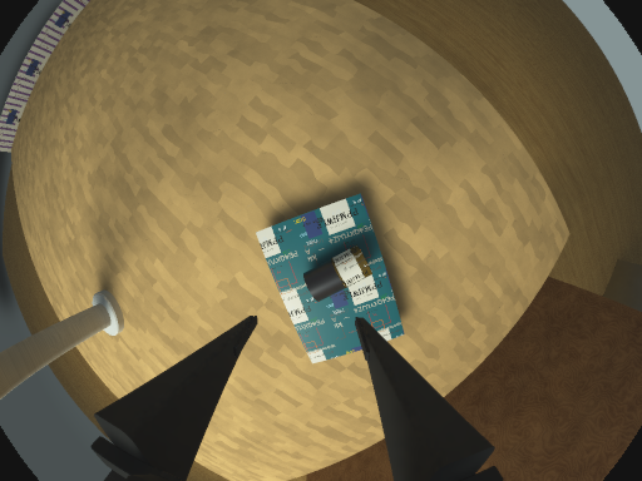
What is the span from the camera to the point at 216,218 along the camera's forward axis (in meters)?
0.27

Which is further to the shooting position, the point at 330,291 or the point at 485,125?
the point at 485,125

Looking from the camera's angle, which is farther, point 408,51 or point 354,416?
point 354,416

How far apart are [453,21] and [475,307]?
1.55 metres

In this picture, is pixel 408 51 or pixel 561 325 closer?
pixel 408 51

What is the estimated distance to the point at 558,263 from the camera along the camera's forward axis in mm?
887

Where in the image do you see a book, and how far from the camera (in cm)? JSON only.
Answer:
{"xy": [339, 311], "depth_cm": 25.0}

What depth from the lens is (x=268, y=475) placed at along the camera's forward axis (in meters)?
0.34

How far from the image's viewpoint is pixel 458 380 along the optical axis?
0.29 metres

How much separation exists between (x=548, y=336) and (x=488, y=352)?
26.4 cm

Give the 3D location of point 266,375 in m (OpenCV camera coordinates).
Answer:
(-0.082, 0.202, 0.298)

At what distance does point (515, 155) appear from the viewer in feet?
0.80

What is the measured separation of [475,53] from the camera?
0.77 m

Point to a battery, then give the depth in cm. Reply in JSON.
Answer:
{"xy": [336, 273], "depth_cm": 21.2}

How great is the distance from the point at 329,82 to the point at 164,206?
0.28 m

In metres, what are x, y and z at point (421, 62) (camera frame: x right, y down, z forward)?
(0.143, -0.253, 0.235)

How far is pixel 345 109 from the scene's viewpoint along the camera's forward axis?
9.85 inches

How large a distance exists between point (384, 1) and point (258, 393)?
1.71 m

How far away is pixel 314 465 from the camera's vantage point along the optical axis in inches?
12.99
